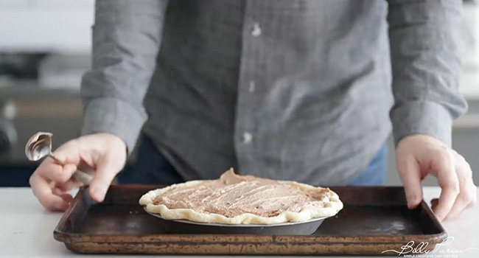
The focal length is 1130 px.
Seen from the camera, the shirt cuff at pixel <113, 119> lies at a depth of 1.59 meters.
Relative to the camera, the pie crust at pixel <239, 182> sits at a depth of 1.50 meters.
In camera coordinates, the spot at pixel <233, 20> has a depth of 1.75 meters.
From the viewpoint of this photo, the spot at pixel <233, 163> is 1.78 meters away.
